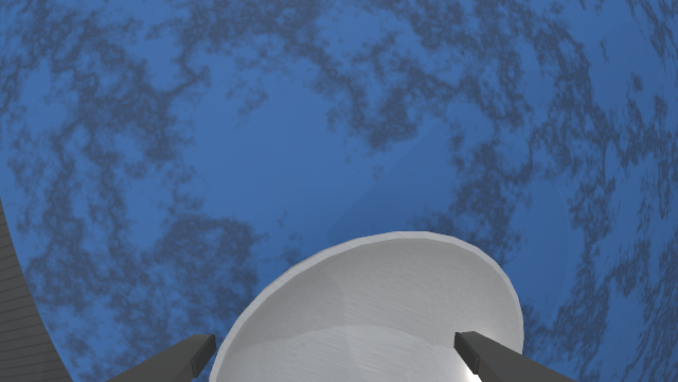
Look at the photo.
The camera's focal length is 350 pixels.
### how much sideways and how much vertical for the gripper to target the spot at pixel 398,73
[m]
Right: 0.037 meters / up: 0.128 meters.

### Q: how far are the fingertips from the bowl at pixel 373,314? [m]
0.064 meters.

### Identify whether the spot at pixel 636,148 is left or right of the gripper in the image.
Right.

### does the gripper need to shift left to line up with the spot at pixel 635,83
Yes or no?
No.

